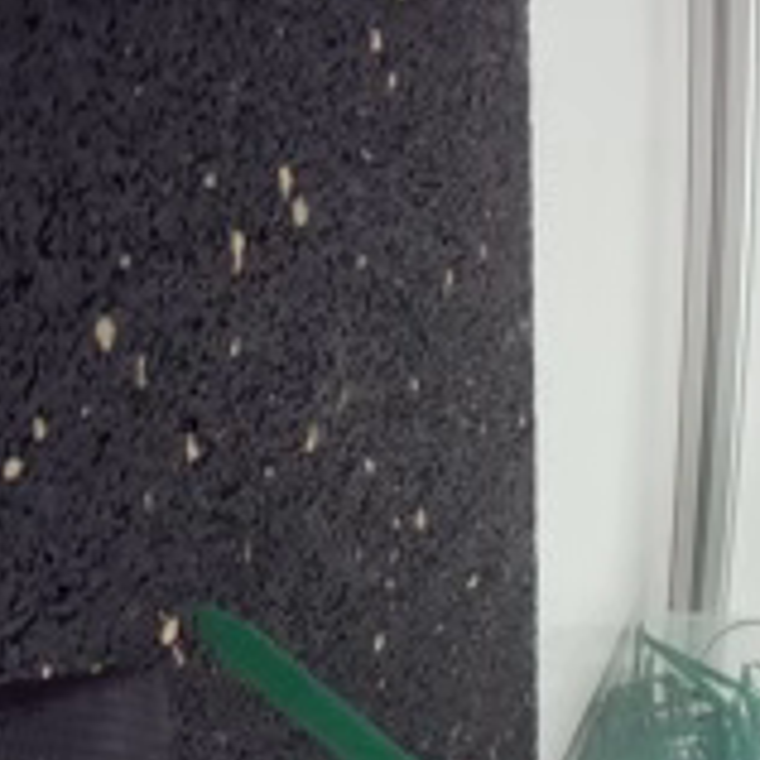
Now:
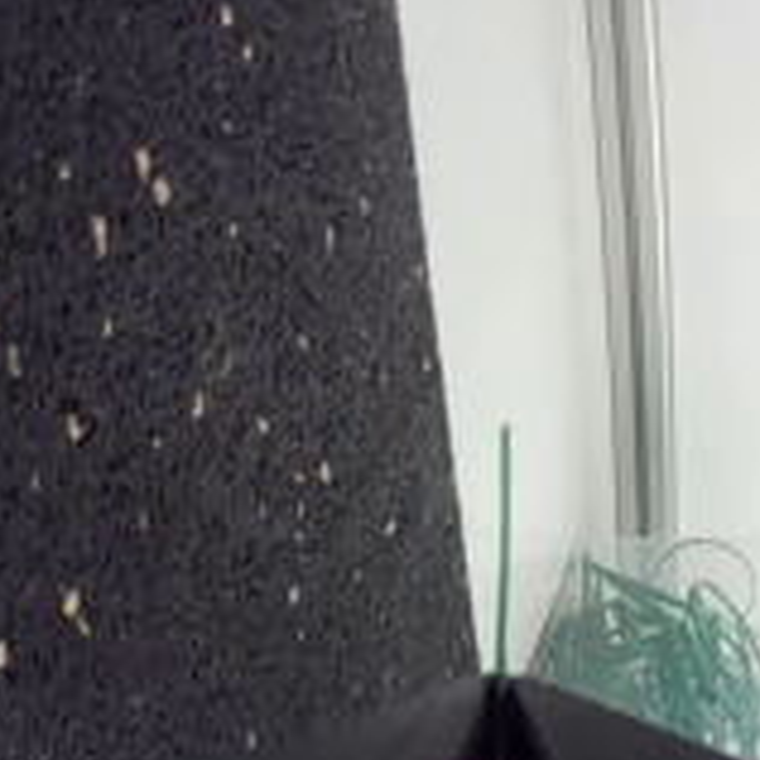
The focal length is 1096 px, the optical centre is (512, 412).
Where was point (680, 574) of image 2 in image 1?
[732, 654]
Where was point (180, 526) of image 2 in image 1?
[282, 561]
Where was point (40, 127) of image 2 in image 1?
[192, 129]
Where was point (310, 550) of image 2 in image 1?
[398, 598]
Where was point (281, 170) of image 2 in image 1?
[411, 206]
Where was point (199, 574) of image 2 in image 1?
[294, 613]
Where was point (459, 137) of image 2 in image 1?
[566, 193]
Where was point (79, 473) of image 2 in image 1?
[191, 497]
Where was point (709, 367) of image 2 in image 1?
out of view
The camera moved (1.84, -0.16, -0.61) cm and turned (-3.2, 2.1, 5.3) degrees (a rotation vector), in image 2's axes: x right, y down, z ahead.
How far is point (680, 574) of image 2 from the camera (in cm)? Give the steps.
In image 1: (732, 654)
Lens distortion: too large to triangulate
Depth ≈ 63.2 cm
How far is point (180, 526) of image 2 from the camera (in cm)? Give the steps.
In image 1: (282, 561)
Lens distortion: too large to triangulate
Depth ≈ 23.0 cm
